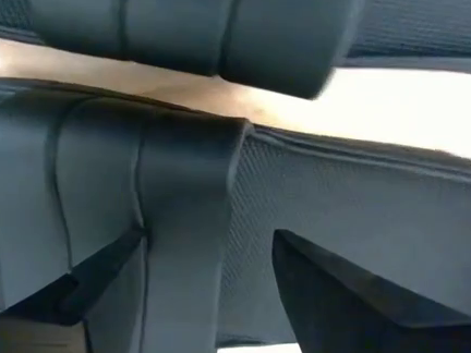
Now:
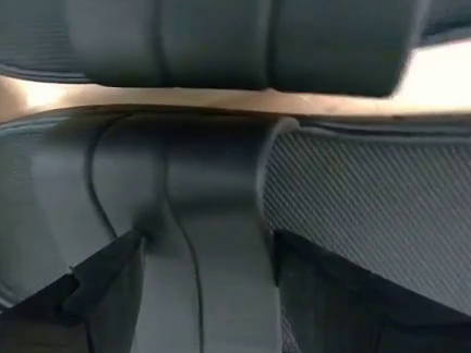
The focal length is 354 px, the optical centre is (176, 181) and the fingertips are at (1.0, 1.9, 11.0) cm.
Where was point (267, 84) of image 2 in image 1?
[217, 71]
